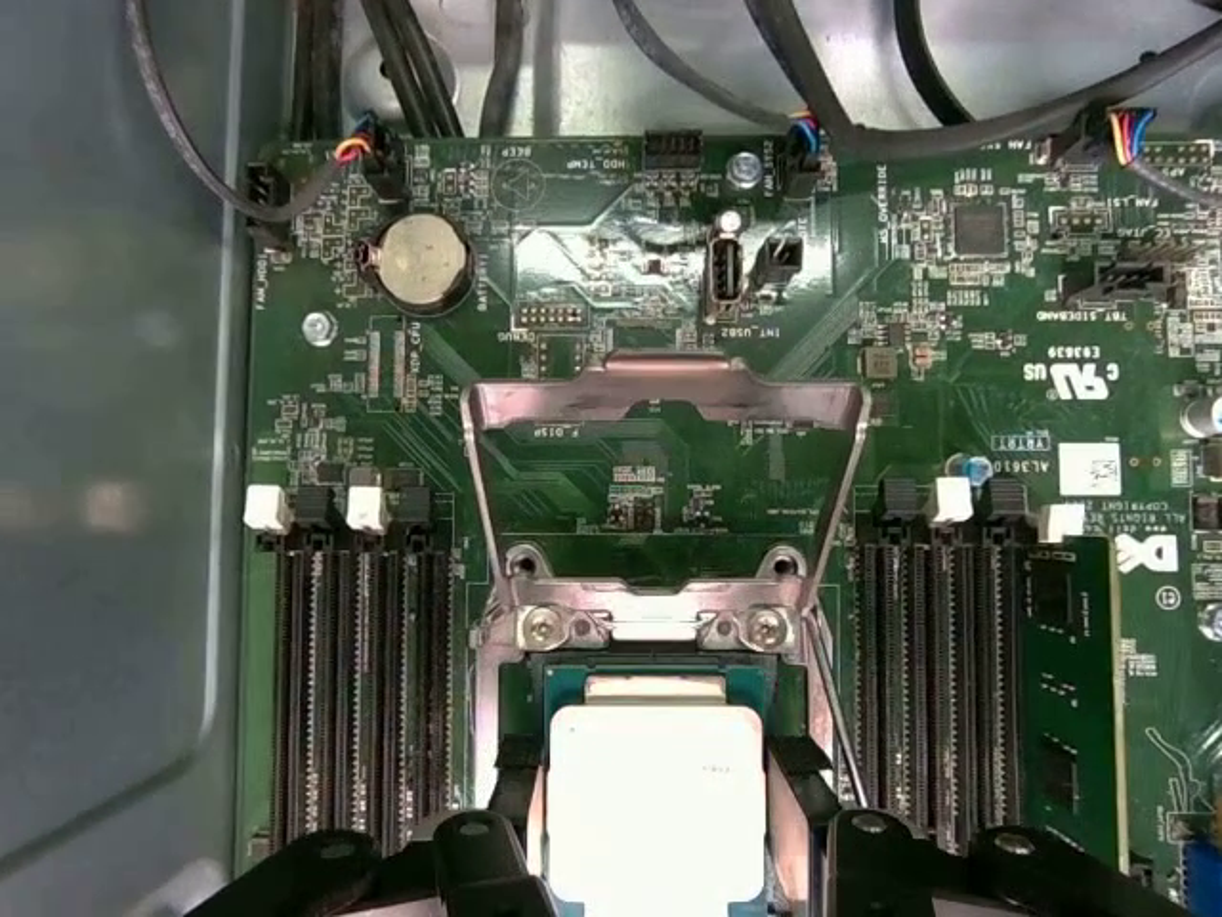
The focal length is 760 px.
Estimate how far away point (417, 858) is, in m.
0.102
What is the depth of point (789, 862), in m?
0.124
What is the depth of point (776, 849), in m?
0.136
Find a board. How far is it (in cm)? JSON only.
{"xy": [940, 277], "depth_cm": 16.6}
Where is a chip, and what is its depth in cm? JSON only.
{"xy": [978, 220], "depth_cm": 16.6}
